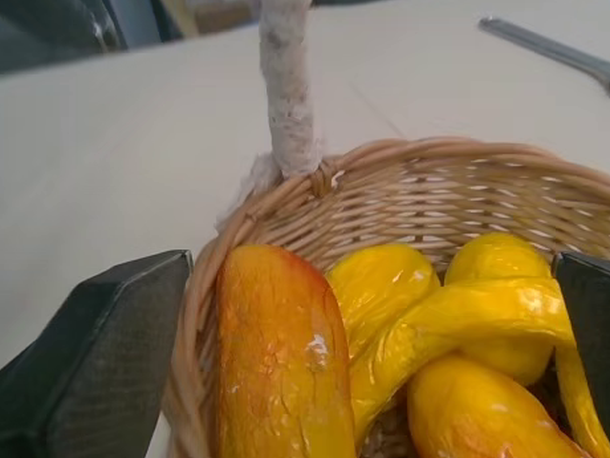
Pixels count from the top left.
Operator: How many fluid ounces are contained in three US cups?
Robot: 24 US fluid ounces
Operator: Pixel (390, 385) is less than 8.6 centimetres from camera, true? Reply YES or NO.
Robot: NO
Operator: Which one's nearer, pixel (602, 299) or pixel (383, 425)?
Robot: Pixel (602, 299)
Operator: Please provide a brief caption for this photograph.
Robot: Artificial fruit in a wicker basket
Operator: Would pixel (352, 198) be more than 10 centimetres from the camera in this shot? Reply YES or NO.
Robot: YES
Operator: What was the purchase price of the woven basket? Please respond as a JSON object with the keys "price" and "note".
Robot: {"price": null, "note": "The price of the basket cannot be determined from the photo."}
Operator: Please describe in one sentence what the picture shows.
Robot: A woven basket with a white-wrapped handle stands on a pale surface and holds glossy yellow and orange fruit-shaped objects, with dark gripper fingers visible at either side.
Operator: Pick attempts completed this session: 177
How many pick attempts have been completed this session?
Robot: A total of 177 pick attempts have been completed this session.
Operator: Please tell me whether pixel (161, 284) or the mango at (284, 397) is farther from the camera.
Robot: The mango at (284, 397)
